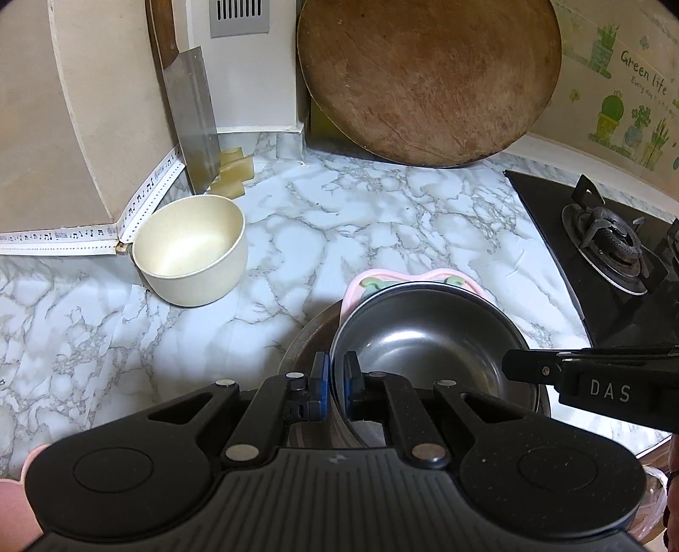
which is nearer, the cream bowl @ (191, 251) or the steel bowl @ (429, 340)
steel bowl
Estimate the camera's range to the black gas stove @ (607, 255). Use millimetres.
341
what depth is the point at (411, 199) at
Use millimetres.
406
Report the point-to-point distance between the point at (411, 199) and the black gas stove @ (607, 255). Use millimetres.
316
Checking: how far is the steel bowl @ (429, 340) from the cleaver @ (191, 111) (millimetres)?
364
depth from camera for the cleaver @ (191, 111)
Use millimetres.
321
